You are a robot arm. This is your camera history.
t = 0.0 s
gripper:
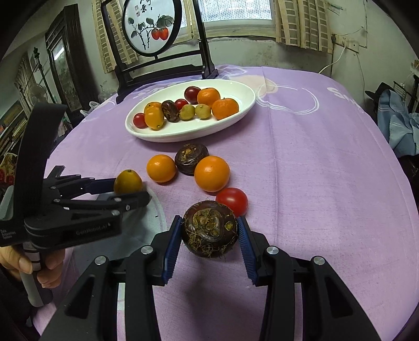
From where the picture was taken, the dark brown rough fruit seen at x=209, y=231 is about 10.2 cm away.
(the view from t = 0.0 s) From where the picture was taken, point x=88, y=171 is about 24.3 cm away.
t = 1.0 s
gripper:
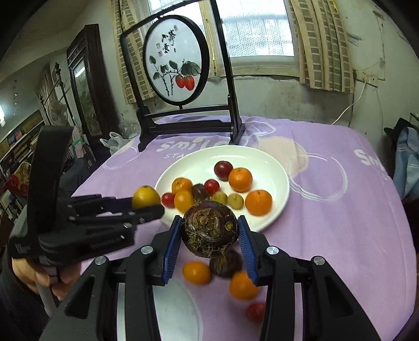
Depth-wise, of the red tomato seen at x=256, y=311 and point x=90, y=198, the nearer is the red tomato seen at x=256, y=311.
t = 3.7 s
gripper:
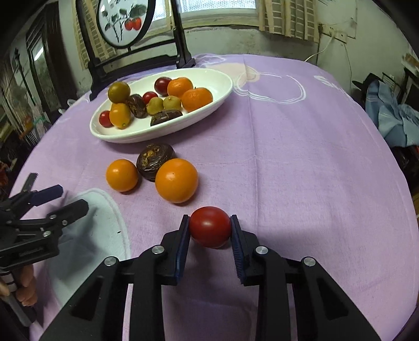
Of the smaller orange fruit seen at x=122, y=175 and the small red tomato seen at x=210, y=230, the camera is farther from the smaller orange fruit.
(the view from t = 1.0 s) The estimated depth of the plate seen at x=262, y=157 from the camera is 33.6 cm.
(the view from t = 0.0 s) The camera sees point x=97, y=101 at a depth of 117.0 cm.
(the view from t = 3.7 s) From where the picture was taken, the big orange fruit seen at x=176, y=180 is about 12.6 cm away.
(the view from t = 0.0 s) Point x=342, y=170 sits 15.7 cm from the camera.
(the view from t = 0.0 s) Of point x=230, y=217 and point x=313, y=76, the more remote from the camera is point x=313, y=76.
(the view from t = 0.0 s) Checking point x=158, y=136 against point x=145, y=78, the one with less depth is point x=158, y=136.
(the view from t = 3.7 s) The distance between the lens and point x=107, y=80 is 40.8 cm.
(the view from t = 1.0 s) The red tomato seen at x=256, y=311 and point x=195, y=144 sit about 43.2 cm from each other.
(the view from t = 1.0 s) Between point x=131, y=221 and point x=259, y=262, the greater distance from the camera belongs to point x=131, y=221.
